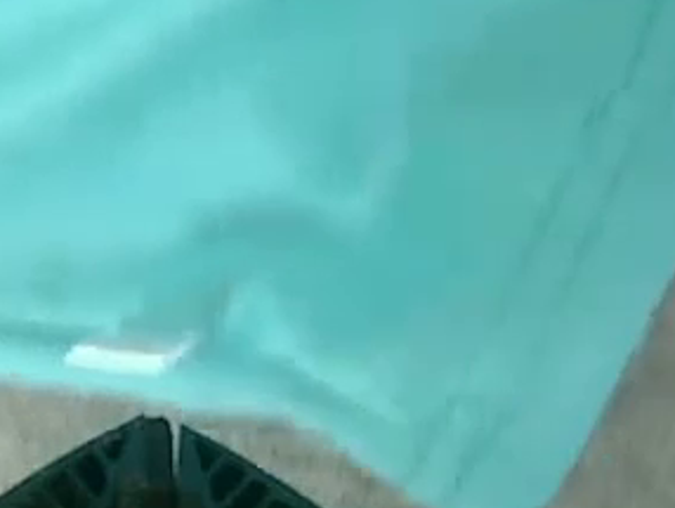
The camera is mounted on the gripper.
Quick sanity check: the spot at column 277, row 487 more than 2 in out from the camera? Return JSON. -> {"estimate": true}
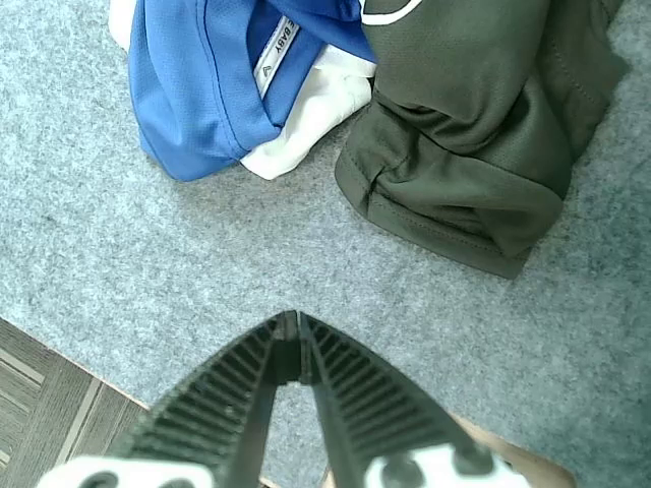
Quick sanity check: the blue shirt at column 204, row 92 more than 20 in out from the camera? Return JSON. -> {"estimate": false}
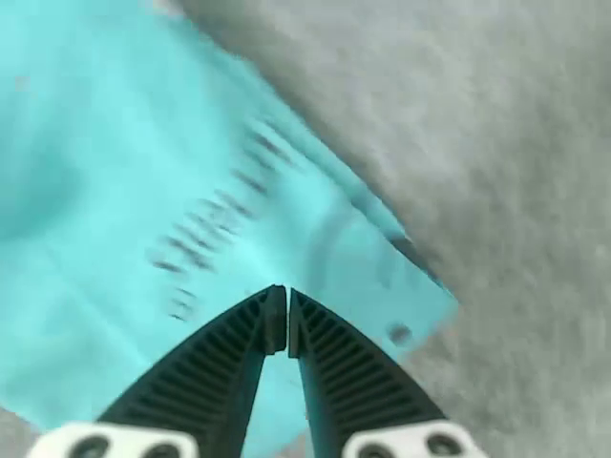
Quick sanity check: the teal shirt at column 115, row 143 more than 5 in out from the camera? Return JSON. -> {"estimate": true}
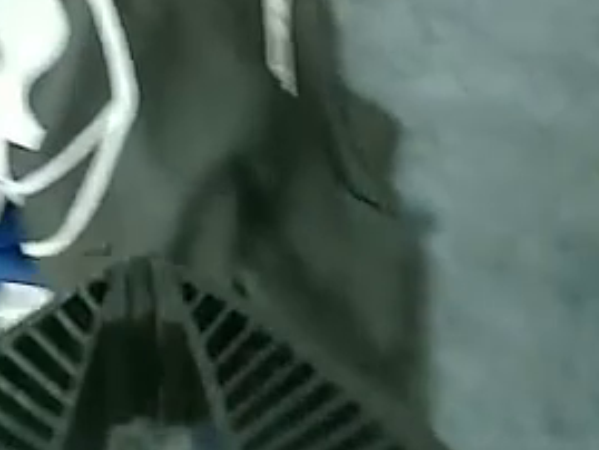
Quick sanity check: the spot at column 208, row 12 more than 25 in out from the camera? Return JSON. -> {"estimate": false}
